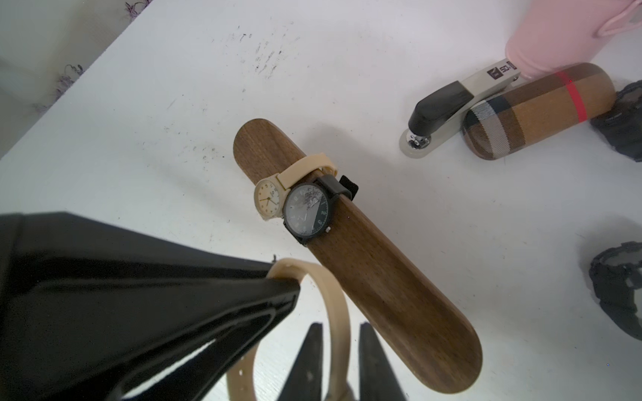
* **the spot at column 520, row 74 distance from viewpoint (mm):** 270
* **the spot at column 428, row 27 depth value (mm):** 347
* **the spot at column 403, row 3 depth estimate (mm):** 368
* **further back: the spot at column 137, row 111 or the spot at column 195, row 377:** spot at column 137, row 111
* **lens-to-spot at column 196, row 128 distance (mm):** 357
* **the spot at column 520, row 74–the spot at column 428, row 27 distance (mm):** 145
